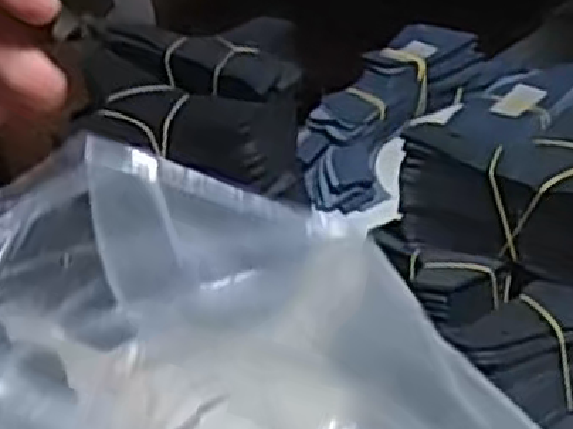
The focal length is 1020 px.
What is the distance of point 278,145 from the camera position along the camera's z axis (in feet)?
1.911

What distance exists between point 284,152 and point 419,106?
312mm

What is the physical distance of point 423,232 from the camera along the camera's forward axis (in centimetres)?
52.0

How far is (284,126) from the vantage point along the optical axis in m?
0.587

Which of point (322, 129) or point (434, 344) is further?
point (322, 129)

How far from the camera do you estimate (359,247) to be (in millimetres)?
282

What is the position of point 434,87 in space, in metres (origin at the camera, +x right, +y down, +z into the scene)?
(0.128, -0.110, 0.873)

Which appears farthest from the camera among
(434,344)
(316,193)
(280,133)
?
(316,193)

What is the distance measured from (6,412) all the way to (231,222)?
77 millimetres

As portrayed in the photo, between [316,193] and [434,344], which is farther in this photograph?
[316,193]

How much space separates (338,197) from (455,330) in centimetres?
32.7

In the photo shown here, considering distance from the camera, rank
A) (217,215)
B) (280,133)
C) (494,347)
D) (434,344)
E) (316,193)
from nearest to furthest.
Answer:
1. (217,215)
2. (434,344)
3. (494,347)
4. (280,133)
5. (316,193)

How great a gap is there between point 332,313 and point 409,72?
0.575 m

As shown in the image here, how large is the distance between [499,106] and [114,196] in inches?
24.57

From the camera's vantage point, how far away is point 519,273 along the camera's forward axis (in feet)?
1.626

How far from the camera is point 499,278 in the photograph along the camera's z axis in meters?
0.498

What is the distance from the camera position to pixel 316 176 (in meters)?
0.786

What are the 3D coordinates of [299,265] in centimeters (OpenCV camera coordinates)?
(0.4, 1.4, 27.8)

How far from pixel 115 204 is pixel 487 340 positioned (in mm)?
229

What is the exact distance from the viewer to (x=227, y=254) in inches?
10.58

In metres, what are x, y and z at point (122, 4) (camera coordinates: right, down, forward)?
(-0.431, -0.555, 2.746)

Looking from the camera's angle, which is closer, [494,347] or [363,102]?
[494,347]

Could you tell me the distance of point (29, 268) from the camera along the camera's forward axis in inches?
10.99
